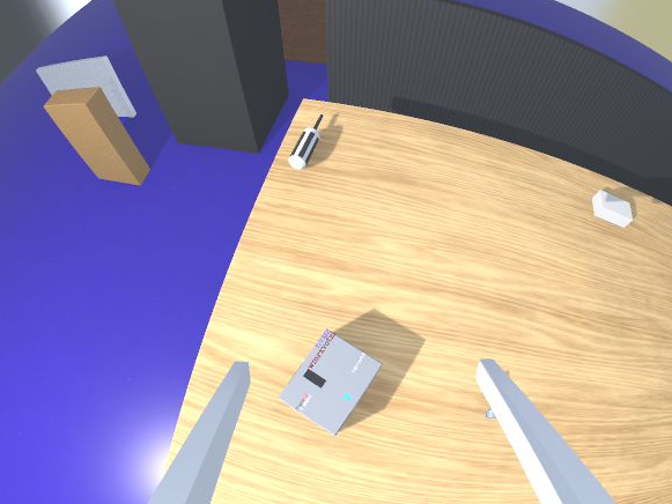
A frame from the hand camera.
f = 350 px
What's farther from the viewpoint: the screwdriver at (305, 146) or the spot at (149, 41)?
the spot at (149, 41)

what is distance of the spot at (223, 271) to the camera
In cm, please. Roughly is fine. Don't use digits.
one hundred thirty-two centimetres

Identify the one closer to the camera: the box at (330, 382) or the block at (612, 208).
the box

